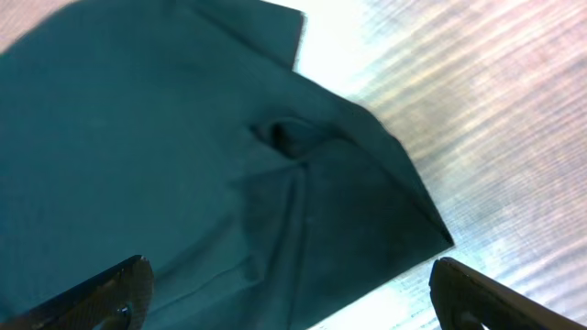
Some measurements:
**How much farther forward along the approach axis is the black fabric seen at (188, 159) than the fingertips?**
about 122 mm

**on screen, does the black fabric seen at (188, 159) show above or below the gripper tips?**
above

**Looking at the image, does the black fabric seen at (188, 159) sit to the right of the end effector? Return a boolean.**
false

